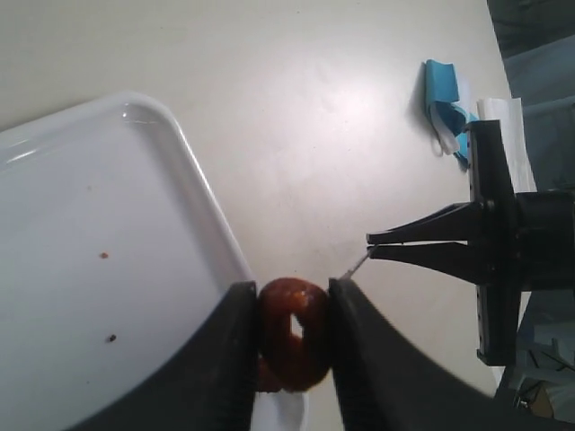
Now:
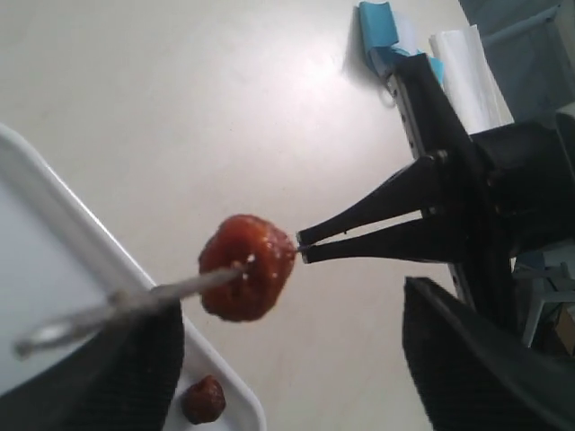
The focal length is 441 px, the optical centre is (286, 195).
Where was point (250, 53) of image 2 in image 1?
[338, 86]
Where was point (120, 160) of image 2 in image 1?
[235, 155]
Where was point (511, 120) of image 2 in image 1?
[535, 188]
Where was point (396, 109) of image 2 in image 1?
[445, 159]
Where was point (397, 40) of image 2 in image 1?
[457, 99]
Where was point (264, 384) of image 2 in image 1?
hidden
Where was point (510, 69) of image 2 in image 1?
[530, 144]
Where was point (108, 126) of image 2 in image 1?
[230, 125]
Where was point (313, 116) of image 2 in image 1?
[377, 150]
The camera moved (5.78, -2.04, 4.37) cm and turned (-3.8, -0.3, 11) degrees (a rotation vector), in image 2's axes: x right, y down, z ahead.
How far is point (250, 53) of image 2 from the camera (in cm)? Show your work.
Same point in image 1: (338, 86)
Lens distortion: small
Without the rotation = (338, 86) rotated by (3.8, 0.3, -11) degrees = (316, 46)
Parallax in x = 316 − 250 = 66 px
Pixels from centre = 316 − 286 = 30 px
Depth = (focal length × move right − pixels from centre × move ahead) / parallax = (441 × 5.78 − 30 × 4.37) / 66 = (2548.98 − 131.1) / 66 = 2417.88 / 66 = 36.6 cm
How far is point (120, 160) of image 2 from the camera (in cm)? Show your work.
Same point in image 1: (235, 155)
Lens distortion: small
Without the rotation = (235, 155) rotated by (3.8, 0.3, -11) degrees = (227, 136)
Parallax in x = 227 − 120 = 107 px
Pixels from centre = 227 − 286 = -59 px
Depth = (focal length × move right − pixels from centre × move ahead) / parallax = (441 × 5.78 − (-59) × 4.37) / 107 = (2548.98 − (-257.83)) / 107 = 2806.81 / 107 = 26.2 cm
